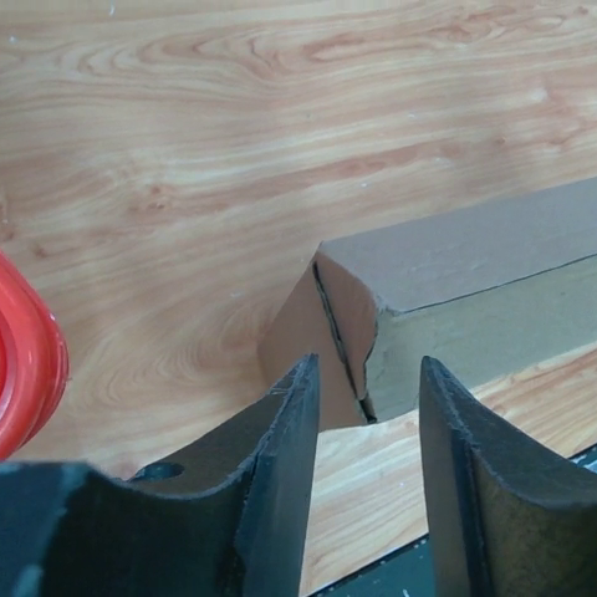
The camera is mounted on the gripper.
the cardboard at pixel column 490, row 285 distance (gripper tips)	45 mm
